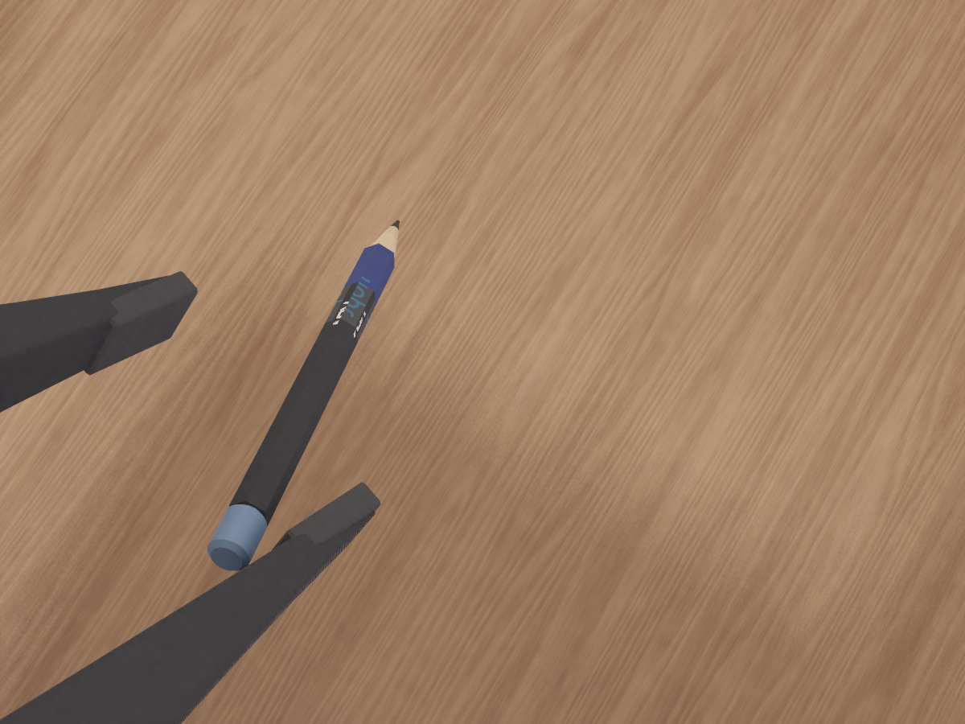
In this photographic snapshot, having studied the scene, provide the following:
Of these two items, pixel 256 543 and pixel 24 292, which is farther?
pixel 24 292

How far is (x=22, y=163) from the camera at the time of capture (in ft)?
4.85

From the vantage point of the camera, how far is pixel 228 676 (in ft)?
4.36

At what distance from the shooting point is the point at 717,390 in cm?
140.7

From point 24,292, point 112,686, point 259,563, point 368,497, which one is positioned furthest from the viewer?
point 24,292

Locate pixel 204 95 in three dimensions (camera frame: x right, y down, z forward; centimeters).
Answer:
(-29.5, -28.3, 150.0)

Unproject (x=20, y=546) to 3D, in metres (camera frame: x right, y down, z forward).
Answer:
(-0.445, 0.178, 1.363)

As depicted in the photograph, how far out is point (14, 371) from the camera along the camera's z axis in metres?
0.24

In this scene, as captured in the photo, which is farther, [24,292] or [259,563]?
[24,292]

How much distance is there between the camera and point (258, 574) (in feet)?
0.76

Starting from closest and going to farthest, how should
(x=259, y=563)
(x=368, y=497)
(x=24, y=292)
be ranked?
(x=259, y=563) → (x=368, y=497) → (x=24, y=292)

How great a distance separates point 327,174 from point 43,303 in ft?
4.09

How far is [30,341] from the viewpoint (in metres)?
0.24

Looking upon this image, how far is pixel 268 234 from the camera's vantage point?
57.27 inches

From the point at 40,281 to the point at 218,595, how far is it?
1288 mm

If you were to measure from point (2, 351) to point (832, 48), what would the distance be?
1.40 meters

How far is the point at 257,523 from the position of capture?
0.807 ft

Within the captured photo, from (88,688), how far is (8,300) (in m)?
1.31

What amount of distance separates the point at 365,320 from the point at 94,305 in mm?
62

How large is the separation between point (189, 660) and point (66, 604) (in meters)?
1.20

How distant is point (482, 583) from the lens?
53.25 inches

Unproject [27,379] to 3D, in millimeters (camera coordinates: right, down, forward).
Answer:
(-79, 3, 245)
